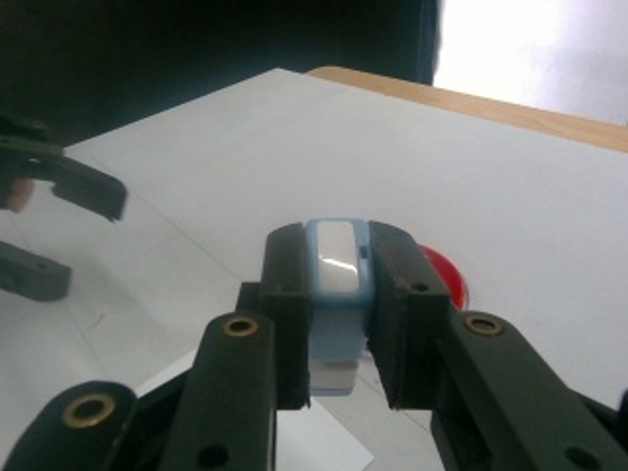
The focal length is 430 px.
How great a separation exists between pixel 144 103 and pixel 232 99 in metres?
0.777

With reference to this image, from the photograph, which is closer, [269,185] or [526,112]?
[269,185]

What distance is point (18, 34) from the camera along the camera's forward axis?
949 mm

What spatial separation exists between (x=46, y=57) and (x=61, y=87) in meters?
0.073

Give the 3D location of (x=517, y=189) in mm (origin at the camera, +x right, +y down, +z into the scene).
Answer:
(151, -34, 323)

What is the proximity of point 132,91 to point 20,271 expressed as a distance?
1114 millimetres

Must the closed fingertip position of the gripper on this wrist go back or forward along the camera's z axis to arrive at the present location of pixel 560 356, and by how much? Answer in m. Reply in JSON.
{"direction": "forward", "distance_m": 0.096}

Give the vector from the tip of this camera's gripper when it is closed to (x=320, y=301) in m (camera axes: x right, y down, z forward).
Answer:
(-0.003, 0.007, -0.026)

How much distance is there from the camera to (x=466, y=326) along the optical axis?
7.1 cm

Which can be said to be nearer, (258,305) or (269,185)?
(258,305)

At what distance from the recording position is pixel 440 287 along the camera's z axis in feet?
0.248

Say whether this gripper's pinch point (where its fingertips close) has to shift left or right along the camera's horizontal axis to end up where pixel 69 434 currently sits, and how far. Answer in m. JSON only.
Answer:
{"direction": "left", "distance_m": 0.034}

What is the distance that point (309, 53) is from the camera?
1.460 metres

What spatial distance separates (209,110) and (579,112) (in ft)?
4.859

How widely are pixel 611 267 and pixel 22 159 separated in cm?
33.2

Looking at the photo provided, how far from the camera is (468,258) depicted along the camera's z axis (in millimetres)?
270

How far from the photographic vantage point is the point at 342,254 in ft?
0.302

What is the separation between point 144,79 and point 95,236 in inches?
38.60

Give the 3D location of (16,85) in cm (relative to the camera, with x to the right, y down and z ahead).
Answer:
(-71.5, -36.1, 99.0)

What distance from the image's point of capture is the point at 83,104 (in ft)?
3.554

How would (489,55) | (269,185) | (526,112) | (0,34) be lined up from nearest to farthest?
(269,185), (526,112), (0,34), (489,55)

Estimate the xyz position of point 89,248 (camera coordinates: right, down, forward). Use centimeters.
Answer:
(-16.8, 1.0, 31.2)

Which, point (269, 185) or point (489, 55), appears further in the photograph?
point (489, 55)

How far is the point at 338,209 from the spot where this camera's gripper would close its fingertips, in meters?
0.214

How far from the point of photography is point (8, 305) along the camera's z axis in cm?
27.1

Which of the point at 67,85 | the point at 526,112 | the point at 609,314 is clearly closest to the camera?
the point at 609,314

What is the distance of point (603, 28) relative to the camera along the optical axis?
4.405 feet
